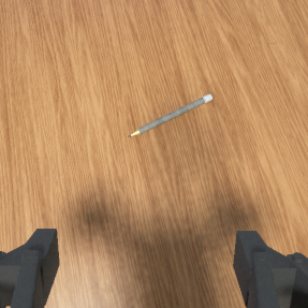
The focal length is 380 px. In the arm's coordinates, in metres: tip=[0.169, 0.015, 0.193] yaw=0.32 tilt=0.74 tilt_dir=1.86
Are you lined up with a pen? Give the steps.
Pen: at (172, 115)
Going straight down, the gripper lands at: (140, 264)
Error right in the image: about 0.030 m
Error up in the image: about 0.147 m
Image right, in the arm's axes = (cos(yaw), sin(yaw)) = (cos(0.32), sin(0.32)) = (0.949, 0.315)
Image up, in the arm's axes = (-sin(yaw), cos(yaw)) = (-0.315, 0.949)
Move = error right * image right + error up * image up = 0.030 * (0.949, 0.315) + 0.147 * (-0.315, 0.949) = (-0.018, 0.149) m
Goal = tip + move = (0.169, 0.015) + (-0.018, 0.149) = (0.151, 0.164) m
Distance to move = sqrt((-0.018)^2 + 0.149^2) = 0.150 m
Lined up (within 0.02 m)? 0.150 >= 0.02, so no
